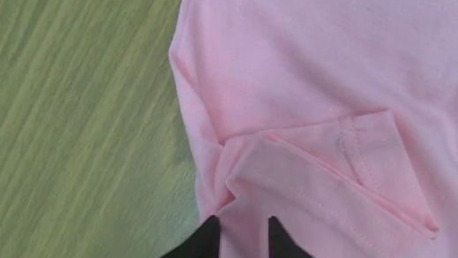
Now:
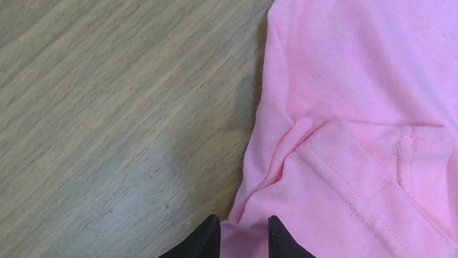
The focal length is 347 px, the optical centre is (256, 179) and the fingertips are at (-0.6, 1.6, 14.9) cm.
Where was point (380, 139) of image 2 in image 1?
[320, 139]
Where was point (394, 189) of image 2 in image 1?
[348, 188]
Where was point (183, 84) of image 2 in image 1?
[128, 132]
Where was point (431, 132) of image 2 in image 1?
[371, 120]
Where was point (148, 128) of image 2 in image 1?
[112, 177]
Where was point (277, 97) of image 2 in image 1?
[196, 129]
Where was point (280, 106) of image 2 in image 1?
[201, 136]
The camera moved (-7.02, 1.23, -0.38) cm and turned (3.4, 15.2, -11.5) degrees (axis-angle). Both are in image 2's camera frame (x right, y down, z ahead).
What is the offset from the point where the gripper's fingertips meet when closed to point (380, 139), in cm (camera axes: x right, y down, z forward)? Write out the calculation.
Match in image 1: (320, 139)
Lens distortion: small
Corrected for the turn = (320, 139) rotated by (-3.4, -15.2, 11.5) degrees = (232, 164)
Parallax in x = 232 - 380 = -148 px
Pixels from centre = 232 - 256 = -24 px
Depth = (focal length * move right - pixels from centre * move ahead) / parallax = (347 * (-7.02) - (-24) * (-0.38)) / (-148) = (-2435.94 - 9.12) / (-148) = -2445.06 / (-148) = 16.5 cm
Right of the camera = (x - centre x) * depth / focal length = (380 - 256) * 16.5 / 347 = 5.9 cm
Down from the camera = (y - centre y) * depth / focal length = (139 - 179) * 16.5 / 347 = -1.9 cm
From the fingertips = (right, down, depth) - fingertips = (5.9, -1.9, 16.5) - (-0.6, 1.6, 14.9) = (6.5, -3.5, 1.6) cm
If I closed now, would that point be between the fingertips? no
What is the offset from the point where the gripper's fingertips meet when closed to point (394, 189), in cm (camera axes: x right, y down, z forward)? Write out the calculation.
Match in image 1: (348, 188)
Lens distortion: small
Corrected for the turn = (348, 188) rotated by (-3.4, -15.2, 11.5) degrees = (249, 217)
Parallax in x = 249 - 394 = -145 px
Pixels from centre = 249 - 256 = -7 px
Depth = (focal length * move right - pixels from centre * move ahead) / parallax = (347 * (-7.02) - (-7) * (-0.38)) / (-145) = (-2435.94 - 2.66) / (-145) = -2438.6 / (-145) = 16.8 cm
Right of the camera = (x - centre x) * depth / focal length = (394 - 256) * 16.8 / 347 = 6.7 cm
Down from the camera = (y - centre y) * depth / focal length = (189 - 179) * 16.8 / 347 = 0.5 cm
From the fingertips = (right, down, depth) - fingertips = (6.7, 0.5, 16.8) - (-0.6, 1.6, 14.9) = (7.3, -1.1, 1.9) cm
If I closed now, would that point be between the fingertips? no
